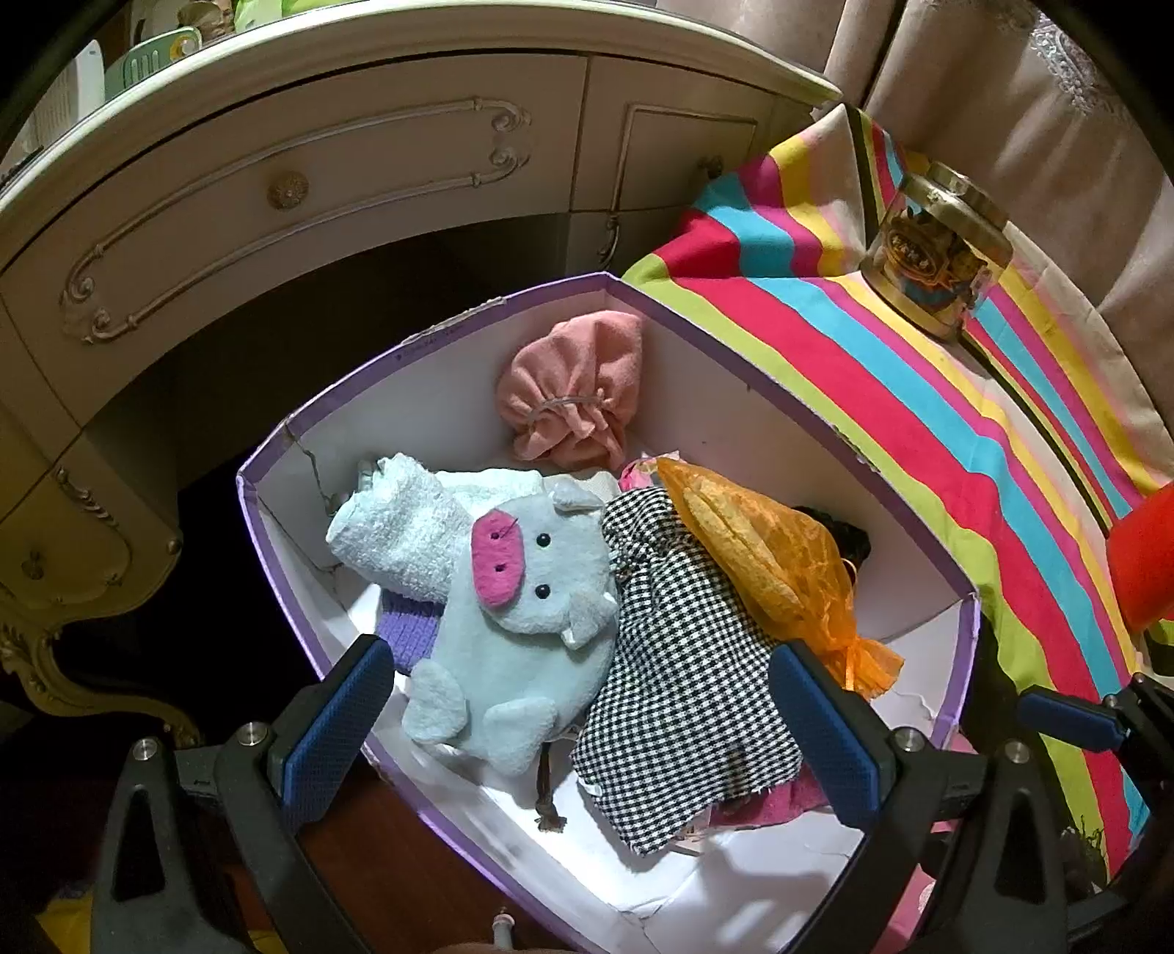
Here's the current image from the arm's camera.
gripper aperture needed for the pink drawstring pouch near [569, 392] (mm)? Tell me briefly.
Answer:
Close to 86 millimeters.
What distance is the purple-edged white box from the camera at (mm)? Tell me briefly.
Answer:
About 244 millimeters.
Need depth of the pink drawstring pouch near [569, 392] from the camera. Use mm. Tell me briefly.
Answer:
Estimated at 263 millimeters.
